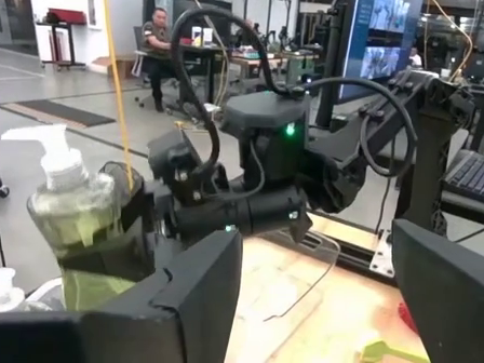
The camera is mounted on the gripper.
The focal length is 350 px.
> If this photo were flipped left to right, which half would the white pump at pixel (x=4, y=298) appear in, right or left?
Right
> Would lifting the bottle at pixel (x=75, y=210) straight up in the picture leave it on the right side of the image?
No
> Using clock directions with 12 straight ahead, is the bottle at pixel (x=75, y=210) nearer 9 o'clock or 3 o'clock for someone behind the camera facing the same way?
9 o'clock
> Is the left half of the image free of the white pump at pixel (x=4, y=298)?
No
